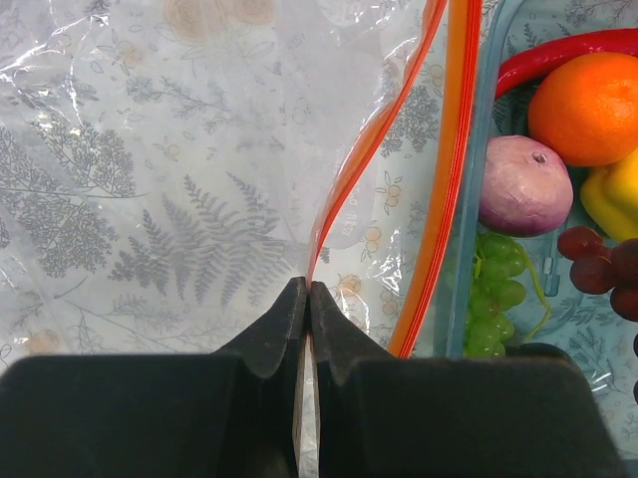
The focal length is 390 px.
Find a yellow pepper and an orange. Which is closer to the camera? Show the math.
Yellow pepper: at (610, 188), depth ≈ 28.1 cm
Orange: at (583, 109), depth ≈ 25.0 cm
Compare the depths: 25.0 < 28.1
Closer: orange
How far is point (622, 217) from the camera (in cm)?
29.0
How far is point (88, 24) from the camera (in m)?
0.250
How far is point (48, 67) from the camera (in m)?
0.249
